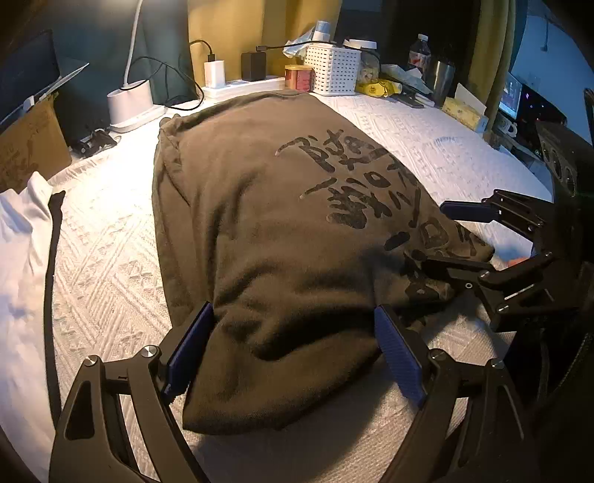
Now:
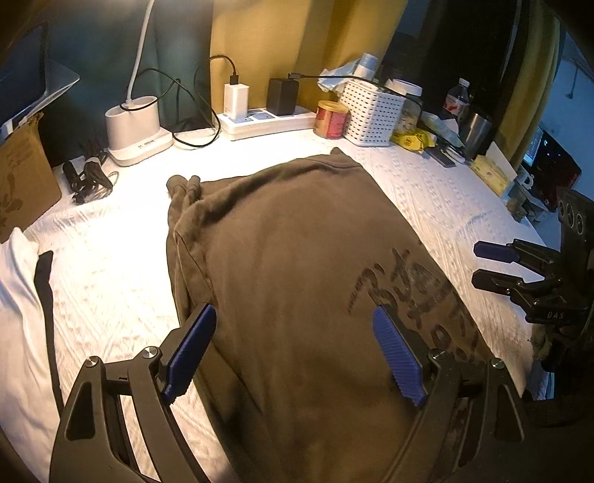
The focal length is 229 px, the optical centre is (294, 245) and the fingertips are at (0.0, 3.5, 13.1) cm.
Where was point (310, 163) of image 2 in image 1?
[263, 94]
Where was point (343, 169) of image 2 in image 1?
[293, 96]
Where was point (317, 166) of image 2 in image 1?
[268, 95]
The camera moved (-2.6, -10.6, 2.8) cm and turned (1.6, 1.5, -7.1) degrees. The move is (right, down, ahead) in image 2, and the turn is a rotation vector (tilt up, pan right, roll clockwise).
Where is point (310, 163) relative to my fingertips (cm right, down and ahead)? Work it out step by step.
Same point in image 1: (263, 94)
Lens distortion: too large to triangulate
Depth ≈ 23.8 cm
Right of the camera ≈ 1.8 cm
Down from the camera ≈ -9.0 cm
Offset = (right, down, depth) − fingertips = (1.8, -9.0, 23.8) − (0.0, 3.5, 13.1) = (1.8, -12.5, 10.7) cm
Between the fingers? no
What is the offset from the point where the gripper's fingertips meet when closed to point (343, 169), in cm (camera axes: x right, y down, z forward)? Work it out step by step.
Same point in image 1: (293, 96)
Lens distortion: too large to triangulate
Depth ≈ 25.5 cm
Right of the camera ≈ 5.8 cm
Down from the camera ≈ -9.0 cm
Offset = (right, down, depth) − fingertips = (5.8, -9.0, 25.5) − (0.0, 3.5, 13.1) = (5.8, -12.5, 12.4) cm
Between the fingers? no
